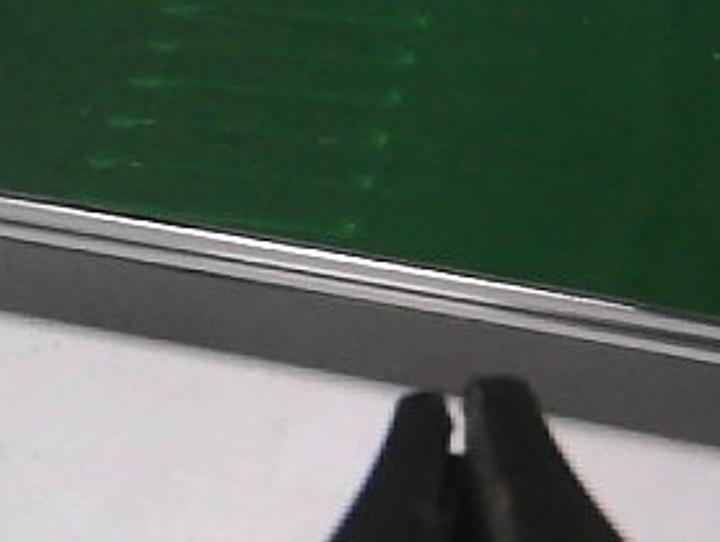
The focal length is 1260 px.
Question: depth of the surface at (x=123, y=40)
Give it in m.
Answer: 0.374 m, roughly.

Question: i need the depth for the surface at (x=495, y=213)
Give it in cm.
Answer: It's roughly 32.4 cm from the lens.

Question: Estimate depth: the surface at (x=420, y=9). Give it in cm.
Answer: Its depth is about 36.3 cm.

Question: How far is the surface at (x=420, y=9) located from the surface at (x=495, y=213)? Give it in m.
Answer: About 0.075 m.

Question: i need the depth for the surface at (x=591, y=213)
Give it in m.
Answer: I'd say 0.319 m.

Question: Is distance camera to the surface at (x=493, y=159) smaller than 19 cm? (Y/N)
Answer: N

